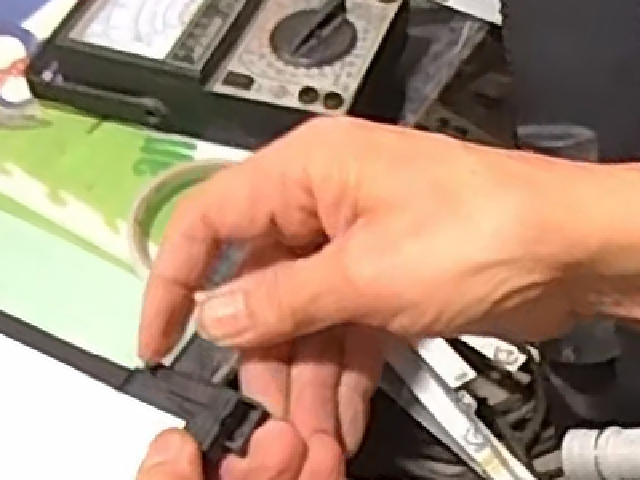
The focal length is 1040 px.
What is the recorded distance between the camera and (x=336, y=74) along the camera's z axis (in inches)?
20.78

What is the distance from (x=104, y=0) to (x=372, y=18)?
0.485 feet

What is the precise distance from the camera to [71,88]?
1.834ft

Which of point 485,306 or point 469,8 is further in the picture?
point 469,8

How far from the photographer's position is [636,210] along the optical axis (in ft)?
0.963

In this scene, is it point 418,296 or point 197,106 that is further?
point 197,106

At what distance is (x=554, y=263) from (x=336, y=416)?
3.57 inches

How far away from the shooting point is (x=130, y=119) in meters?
0.557

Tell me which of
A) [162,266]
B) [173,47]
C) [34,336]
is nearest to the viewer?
[162,266]

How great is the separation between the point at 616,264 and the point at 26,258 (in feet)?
1.060

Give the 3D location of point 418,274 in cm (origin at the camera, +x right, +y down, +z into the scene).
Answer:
(2.8, 1.0, 29.3)

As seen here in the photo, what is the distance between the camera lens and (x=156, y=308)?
0.326 m

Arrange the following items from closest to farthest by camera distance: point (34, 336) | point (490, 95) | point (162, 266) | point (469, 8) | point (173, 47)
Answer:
point (162, 266) → point (34, 336) → point (173, 47) → point (469, 8) → point (490, 95)

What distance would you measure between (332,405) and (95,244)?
222 mm

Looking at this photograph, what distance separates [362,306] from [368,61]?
0.856 feet

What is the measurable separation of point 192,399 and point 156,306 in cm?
3.2

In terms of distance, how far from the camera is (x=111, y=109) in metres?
0.557

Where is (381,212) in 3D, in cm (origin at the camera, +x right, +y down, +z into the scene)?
(1.8, -0.8, 30.0)

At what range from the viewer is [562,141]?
1.932 feet

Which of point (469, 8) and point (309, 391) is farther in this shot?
point (469, 8)

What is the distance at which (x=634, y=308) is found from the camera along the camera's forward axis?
1.020 feet

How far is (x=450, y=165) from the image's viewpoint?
301 mm

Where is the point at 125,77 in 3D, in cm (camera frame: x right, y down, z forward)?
(-10.2, -8.5, 54.1)
